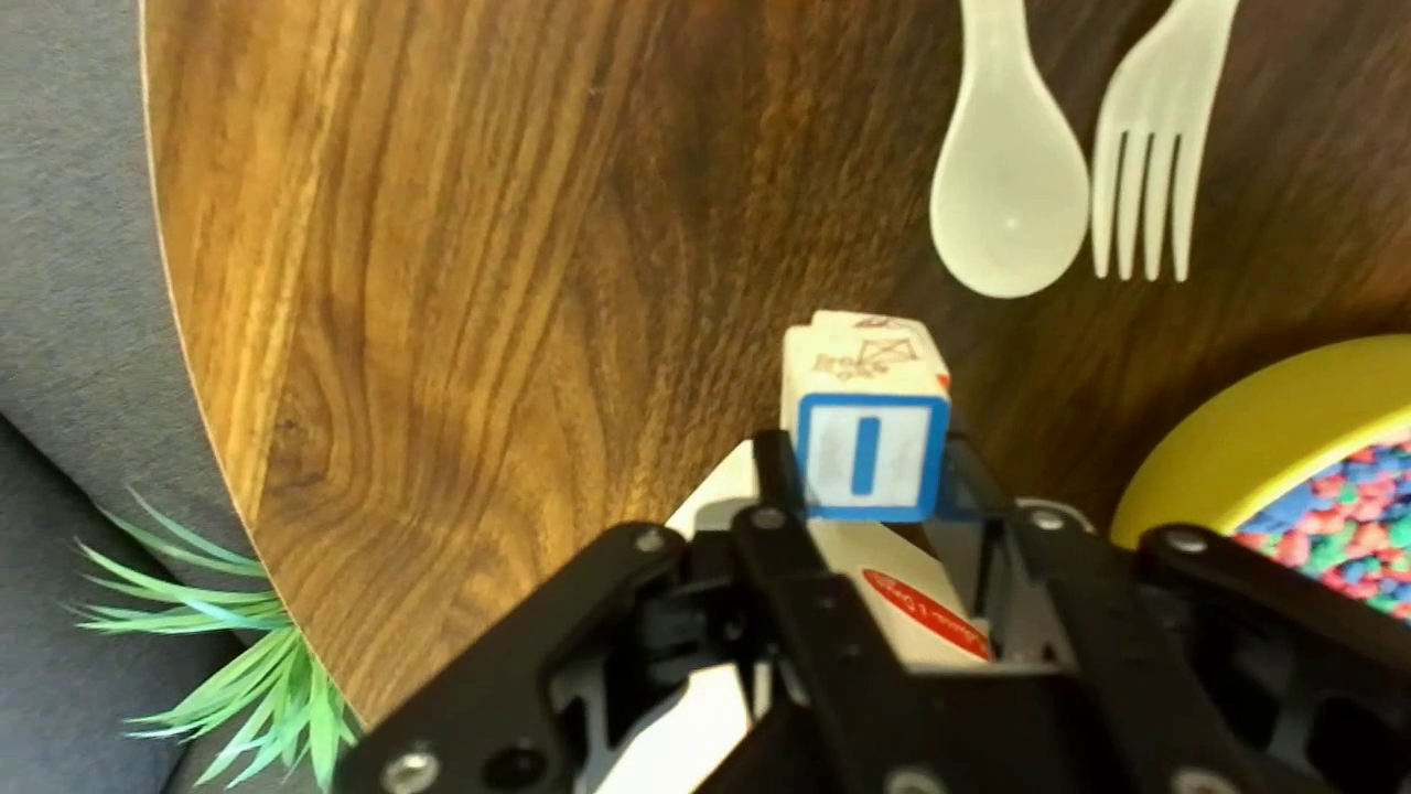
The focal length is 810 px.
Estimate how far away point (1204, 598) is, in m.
0.112
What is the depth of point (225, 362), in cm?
22.7
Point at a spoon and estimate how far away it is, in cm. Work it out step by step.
Pixel: (1011, 169)
Endpoints: (941, 148), (1079, 148)
Apparent span = 1079 - 941 = 138 px
Physical span ~ 3.2 cm
Distance = focal length * physical span / apparent span = 810 * 3.2 / 138 = 18.8 cm
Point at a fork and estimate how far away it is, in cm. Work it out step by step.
Pixel: (1153, 119)
Endpoints: (1098, 126), (1204, 145)
Apparent span = sqrt((1204 - 1098)**2 + (145 - 126)**2) = 108 px
Physical span ~ 2.5 cm
Distance = focal length * physical span / apparent span = 810 * 2.5 / 108 = 18.8 cm
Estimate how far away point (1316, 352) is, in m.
0.206
